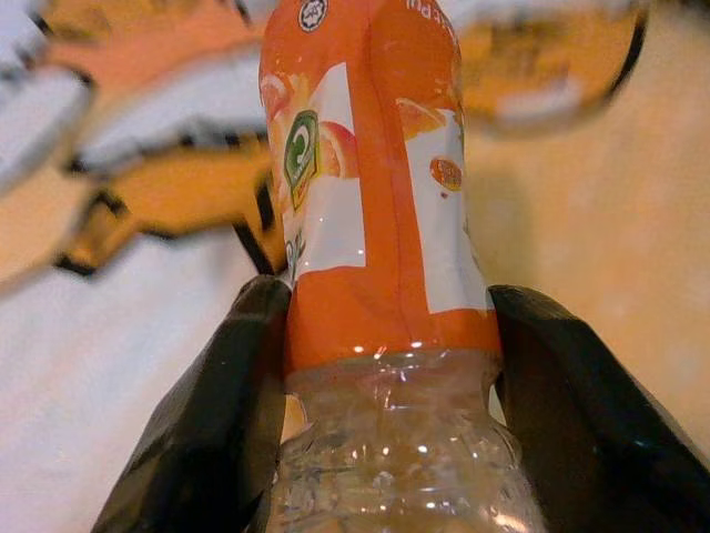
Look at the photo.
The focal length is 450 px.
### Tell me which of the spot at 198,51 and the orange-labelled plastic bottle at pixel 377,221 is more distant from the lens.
The spot at 198,51, by depth.

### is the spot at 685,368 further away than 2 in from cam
yes

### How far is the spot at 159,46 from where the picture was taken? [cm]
Maybe 25.2 cm.

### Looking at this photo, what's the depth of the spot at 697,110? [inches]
The spot at 697,110 sits about 6.9 in away.

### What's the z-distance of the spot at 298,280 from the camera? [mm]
It's about 85 mm away.

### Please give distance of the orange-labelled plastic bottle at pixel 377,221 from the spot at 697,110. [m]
roughly 0.166 m

